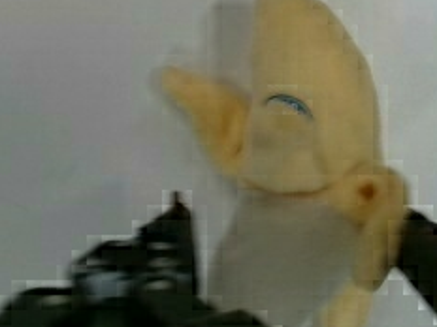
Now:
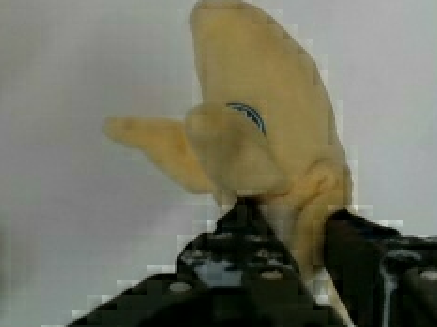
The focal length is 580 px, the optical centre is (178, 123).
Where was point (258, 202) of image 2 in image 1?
moved
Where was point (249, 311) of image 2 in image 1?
on the gripper
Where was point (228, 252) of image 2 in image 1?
on the gripper
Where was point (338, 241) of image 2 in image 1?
on the gripper
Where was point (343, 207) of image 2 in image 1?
on the gripper
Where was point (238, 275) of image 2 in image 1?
on the gripper
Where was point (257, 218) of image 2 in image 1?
on the gripper
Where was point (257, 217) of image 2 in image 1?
on the gripper
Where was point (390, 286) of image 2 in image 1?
on the gripper
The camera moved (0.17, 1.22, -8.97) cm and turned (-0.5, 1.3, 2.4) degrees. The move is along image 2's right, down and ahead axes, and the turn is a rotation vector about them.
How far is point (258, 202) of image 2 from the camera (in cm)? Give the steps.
Same point in image 1: it moved, so can't triangulate
Depth by eye ≈ 16.0 cm
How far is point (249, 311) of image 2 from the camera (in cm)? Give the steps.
Same point in image 1: it moves with the camera, so can't triangulate
Depth by eye ≈ 9.5 cm
